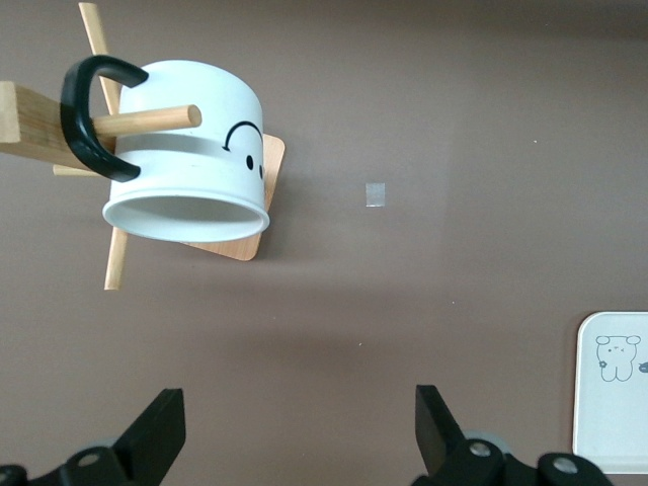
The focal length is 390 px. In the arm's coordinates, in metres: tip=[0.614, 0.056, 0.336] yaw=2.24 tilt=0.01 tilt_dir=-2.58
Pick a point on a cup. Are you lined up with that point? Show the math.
Cup: pixel (193, 152)
Spot straight below the gripper: (319, 274)
Offset right in the picture: about -0.058 m
Offset up in the picture: about 0.110 m
Picture right, in the arm's axes = (cos(yaw), sin(yaw)) = (cos(2.24), sin(2.24)) = (-0.620, 0.784)
Picture up, in the arm's axes = (-sin(yaw), cos(yaw)) = (-0.784, -0.620)
Move = offset right * picture right + offset up * picture up = -0.058 * (-0.620, 0.784) + 0.110 * (-0.784, -0.620) = (-0.050, -0.114) m
Goal = tip + move = (0.614, 0.056) + (-0.050, -0.114) = (0.564, -0.058) m
Length of the move = sqrt((-0.050)^2 + (-0.114)^2) = 0.124 m
Lined up (within 0.02 m)? 0.124 >= 0.02, so no
